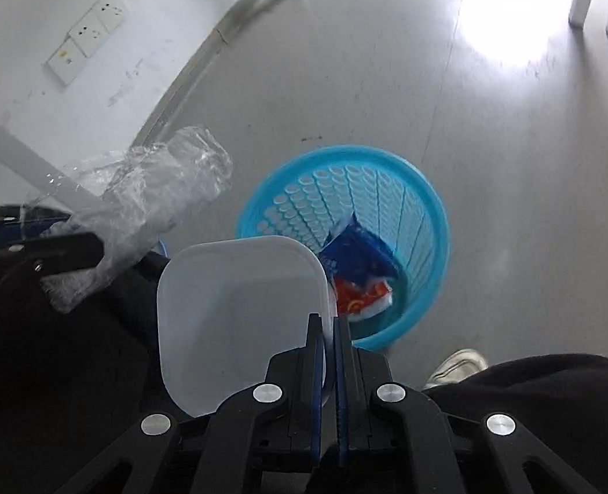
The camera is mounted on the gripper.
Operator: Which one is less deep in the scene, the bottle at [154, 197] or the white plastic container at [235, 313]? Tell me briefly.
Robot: Closer: the white plastic container
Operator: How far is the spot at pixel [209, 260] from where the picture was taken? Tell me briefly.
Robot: It's roughly 12.1 cm from the lens.
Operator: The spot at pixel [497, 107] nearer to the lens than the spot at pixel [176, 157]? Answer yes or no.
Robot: No.
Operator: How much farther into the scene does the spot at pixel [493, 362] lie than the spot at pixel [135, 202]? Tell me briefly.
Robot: The spot at pixel [493, 362] is farther by 35.7 cm.
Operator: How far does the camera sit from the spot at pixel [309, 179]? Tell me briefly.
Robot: Approximately 48.7 cm.
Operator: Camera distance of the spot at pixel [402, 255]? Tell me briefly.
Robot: 59.7 cm or so.
